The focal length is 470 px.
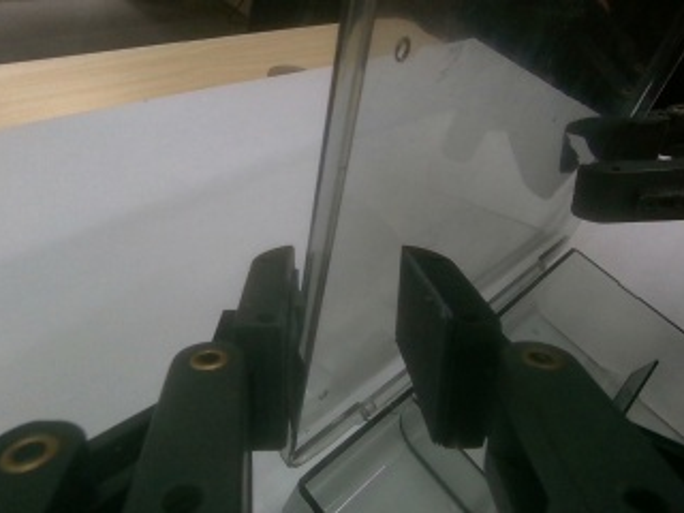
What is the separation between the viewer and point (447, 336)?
0.247 ft

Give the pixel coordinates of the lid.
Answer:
(449,214)

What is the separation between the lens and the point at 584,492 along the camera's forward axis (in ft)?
0.161

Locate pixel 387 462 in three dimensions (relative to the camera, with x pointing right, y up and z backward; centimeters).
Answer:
(1.8, -8.0, -18.2)

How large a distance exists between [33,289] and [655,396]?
28.7cm

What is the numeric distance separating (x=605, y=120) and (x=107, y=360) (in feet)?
0.741

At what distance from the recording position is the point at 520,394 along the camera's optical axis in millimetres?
64

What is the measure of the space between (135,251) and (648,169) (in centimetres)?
21.1

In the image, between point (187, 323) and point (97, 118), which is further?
point (97, 118)

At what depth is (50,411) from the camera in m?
0.156

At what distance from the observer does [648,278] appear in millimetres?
318

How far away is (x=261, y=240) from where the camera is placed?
0.241m

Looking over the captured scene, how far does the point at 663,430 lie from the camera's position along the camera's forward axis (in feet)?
0.771

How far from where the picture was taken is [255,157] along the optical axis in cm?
28.5

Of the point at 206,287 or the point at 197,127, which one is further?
the point at 197,127

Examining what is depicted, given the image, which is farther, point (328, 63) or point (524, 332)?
point (328, 63)

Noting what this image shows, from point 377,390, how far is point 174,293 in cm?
10.7

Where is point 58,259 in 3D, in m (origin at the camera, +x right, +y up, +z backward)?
(-0.126, -0.001, -0.197)
